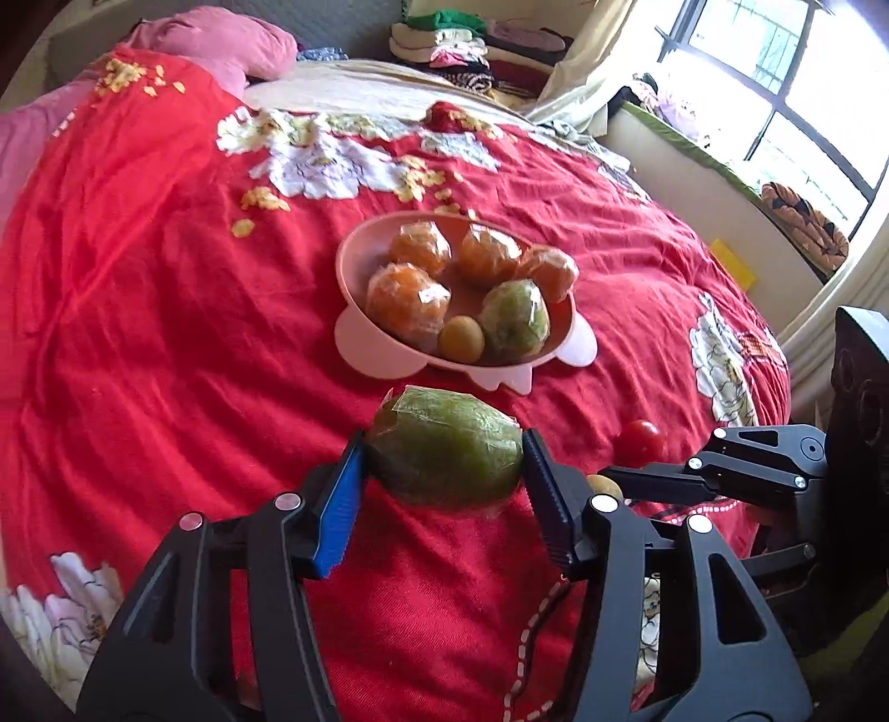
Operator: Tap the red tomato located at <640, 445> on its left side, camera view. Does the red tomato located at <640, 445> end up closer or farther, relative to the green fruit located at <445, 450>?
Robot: farther
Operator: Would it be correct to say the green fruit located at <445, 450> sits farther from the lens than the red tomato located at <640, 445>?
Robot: no
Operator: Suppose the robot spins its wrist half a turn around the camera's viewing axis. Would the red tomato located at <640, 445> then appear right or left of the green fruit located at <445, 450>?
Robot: left
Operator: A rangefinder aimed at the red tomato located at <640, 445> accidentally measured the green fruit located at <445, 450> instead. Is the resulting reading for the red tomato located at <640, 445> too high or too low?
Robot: too low
